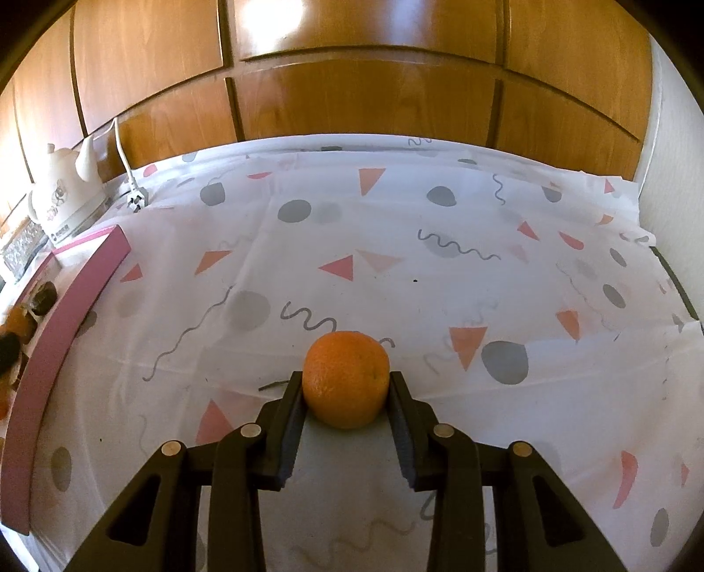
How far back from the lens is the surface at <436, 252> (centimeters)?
The surface at <436, 252> sits about 18.7 centimeters away.
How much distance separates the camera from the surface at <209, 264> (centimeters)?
Around 18.7 centimeters.
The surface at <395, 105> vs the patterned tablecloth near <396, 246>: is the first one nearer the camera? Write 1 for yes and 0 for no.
0
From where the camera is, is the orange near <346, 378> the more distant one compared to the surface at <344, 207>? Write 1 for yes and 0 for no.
0
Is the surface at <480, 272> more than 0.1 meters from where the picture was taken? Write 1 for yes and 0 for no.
1
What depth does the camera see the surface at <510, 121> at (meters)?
The depth is 0.280 meters.
